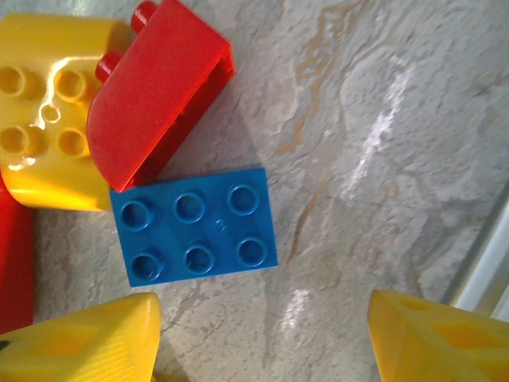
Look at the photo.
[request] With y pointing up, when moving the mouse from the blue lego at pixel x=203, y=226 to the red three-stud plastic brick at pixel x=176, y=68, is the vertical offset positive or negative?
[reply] Positive
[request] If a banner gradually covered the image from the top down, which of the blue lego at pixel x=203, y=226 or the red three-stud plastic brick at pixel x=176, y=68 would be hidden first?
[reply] The red three-stud plastic brick
